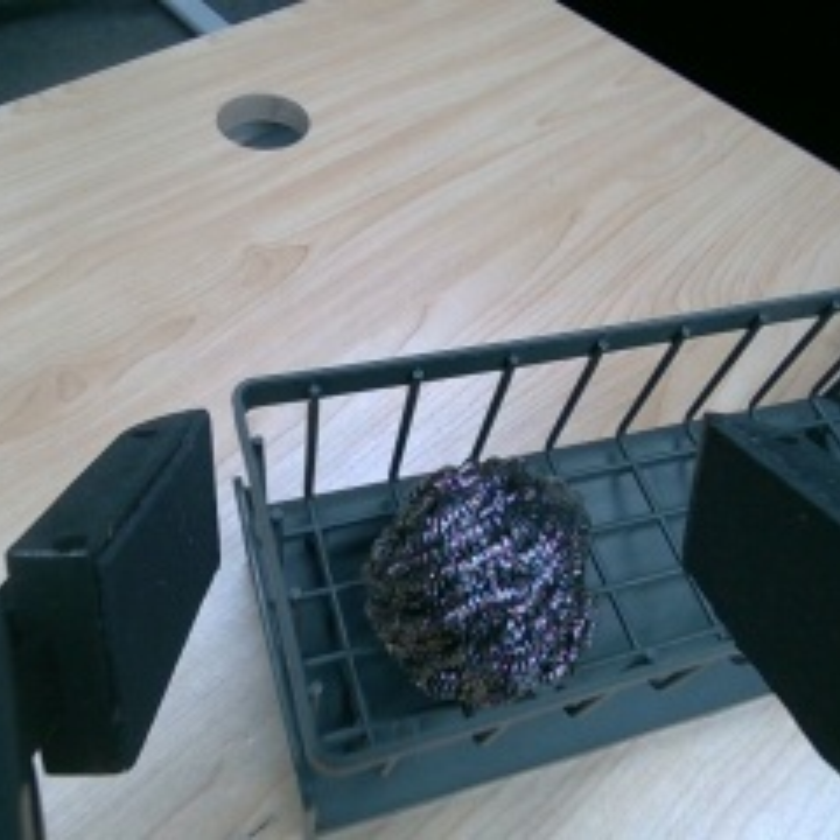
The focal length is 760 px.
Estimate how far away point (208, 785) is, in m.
0.226
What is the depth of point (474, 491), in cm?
18.0
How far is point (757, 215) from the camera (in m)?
0.405
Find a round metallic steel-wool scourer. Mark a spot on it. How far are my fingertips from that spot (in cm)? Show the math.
Where the fingertips would meet: at (450, 464), depth ≈ 11.2 cm
Round metallic steel-wool scourer: at (481, 582), depth ≈ 17.0 cm
Ahead = object depth - fingertip depth = 17.0 - 11.2 = 5.8 cm
Right of the fingertips ≈ 1.2 cm
Down from the fingertips ≈ 3.0 cm
Straight-line distance = sqrt(ahead^2 + right^2 + down^2) = sqrt(5.8^2 + 1.2^2 + 3.0^2) = 6.6 cm
